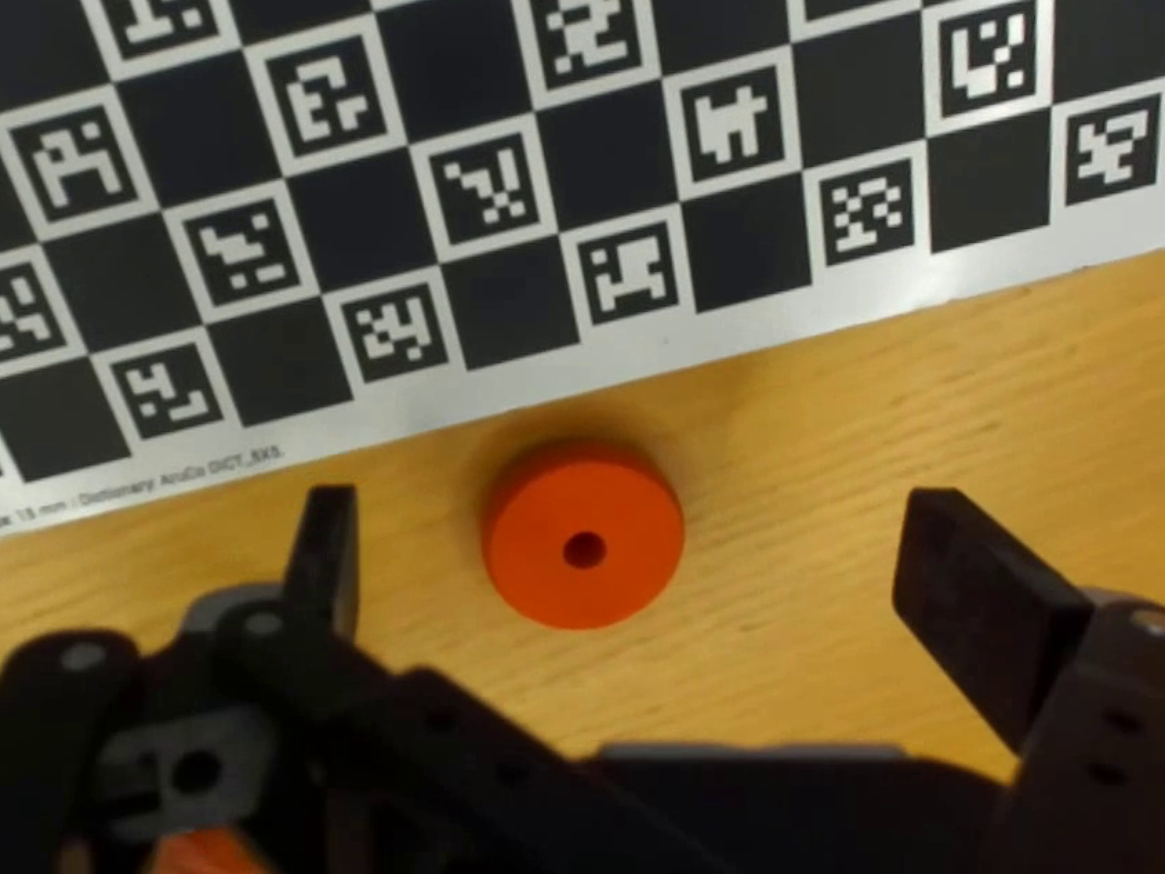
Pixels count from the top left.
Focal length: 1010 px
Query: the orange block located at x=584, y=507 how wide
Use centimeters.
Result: About 3.7 cm across.
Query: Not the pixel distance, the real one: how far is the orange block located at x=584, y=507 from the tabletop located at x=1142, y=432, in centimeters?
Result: That's roughly 10.9 cm.
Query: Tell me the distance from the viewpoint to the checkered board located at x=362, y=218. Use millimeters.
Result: Looks like 161 mm.
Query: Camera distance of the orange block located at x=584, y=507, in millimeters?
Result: Roughly 182 mm.
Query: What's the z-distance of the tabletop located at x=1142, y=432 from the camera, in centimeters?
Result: 19.3 cm.
